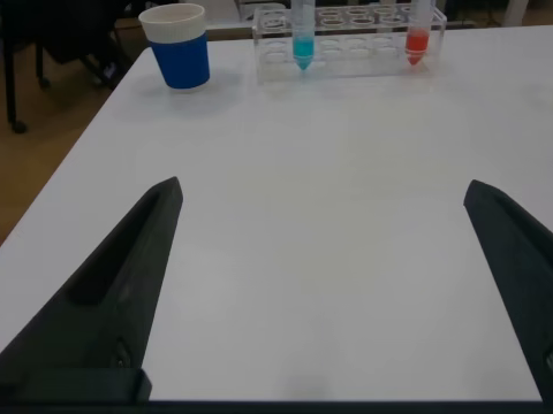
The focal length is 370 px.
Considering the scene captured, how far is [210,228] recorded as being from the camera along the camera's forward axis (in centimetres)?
30.9

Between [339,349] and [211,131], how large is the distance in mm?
279

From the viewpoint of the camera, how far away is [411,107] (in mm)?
428

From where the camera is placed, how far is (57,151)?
5.725 ft

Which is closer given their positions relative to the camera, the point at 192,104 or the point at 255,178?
the point at 255,178

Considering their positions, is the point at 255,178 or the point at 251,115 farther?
the point at 251,115

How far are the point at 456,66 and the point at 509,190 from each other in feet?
0.865

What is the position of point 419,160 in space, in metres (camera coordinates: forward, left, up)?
(0.354, -0.139, 0.045)

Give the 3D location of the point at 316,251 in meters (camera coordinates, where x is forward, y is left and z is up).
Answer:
(0.283, -0.031, -0.034)

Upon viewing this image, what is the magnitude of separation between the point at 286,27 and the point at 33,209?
36.4 cm

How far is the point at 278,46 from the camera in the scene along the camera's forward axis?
0.571m

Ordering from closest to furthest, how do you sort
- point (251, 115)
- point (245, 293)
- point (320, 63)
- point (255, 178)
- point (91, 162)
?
point (245, 293), point (255, 178), point (91, 162), point (251, 115), point (320, 63)

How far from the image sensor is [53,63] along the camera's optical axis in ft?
8.290

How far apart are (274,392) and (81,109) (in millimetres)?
2175

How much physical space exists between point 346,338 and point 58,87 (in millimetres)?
2543

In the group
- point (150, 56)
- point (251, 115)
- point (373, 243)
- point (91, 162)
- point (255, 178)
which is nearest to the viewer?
point (373, 243)

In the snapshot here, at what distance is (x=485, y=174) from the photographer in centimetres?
33.3

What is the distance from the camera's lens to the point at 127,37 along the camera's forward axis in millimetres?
2798

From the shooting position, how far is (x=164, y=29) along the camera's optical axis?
42.6 cm

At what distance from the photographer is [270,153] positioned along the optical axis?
0.378m

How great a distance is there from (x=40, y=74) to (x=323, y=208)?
260.0 centimetres

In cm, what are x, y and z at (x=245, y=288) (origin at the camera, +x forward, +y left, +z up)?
(26.5, 2.1, -5.7)

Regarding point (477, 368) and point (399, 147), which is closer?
point (477, 368)
